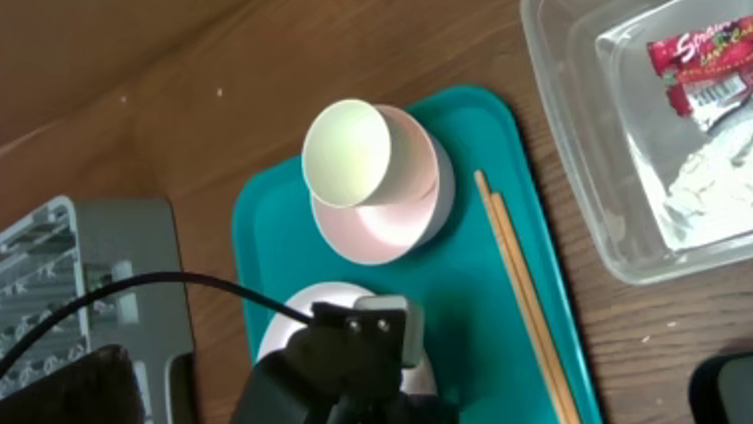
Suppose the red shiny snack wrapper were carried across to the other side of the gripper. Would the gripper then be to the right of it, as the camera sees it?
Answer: Yes
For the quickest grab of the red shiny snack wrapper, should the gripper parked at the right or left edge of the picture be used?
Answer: Right
